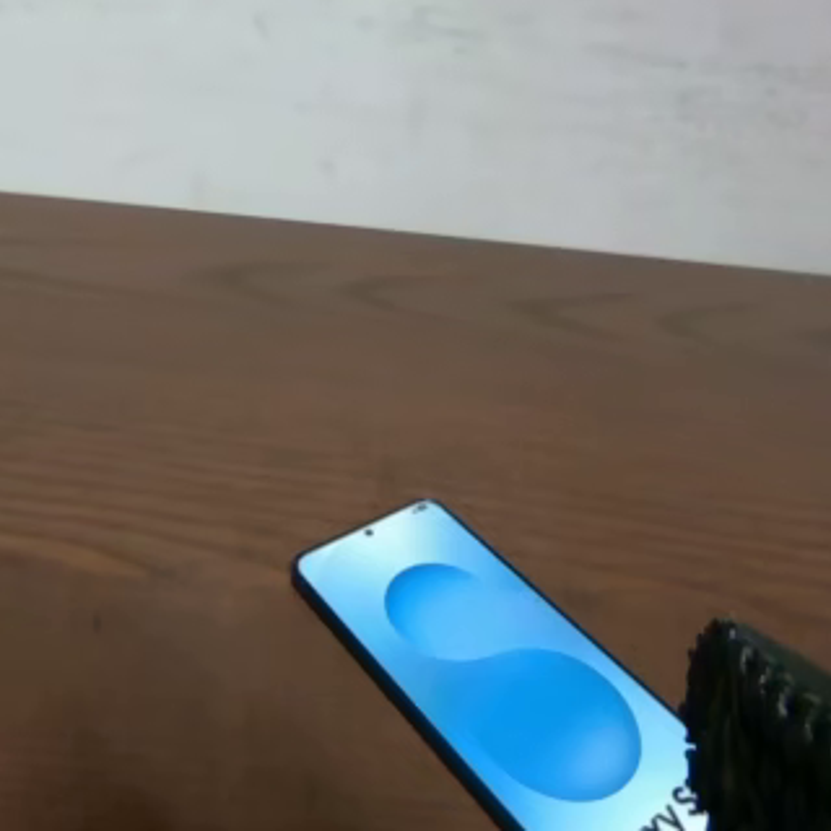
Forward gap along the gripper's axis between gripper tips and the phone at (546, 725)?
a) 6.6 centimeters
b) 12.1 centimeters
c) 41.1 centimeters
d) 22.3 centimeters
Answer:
b) 12.1 centimeters
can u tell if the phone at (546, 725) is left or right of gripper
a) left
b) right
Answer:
b) right
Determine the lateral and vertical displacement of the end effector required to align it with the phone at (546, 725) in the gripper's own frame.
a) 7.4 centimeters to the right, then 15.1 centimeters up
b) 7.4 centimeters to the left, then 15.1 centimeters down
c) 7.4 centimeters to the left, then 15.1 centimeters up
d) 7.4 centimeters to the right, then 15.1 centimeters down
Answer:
d) 7.4 centimeters to the right, then 15.1 centimeters down
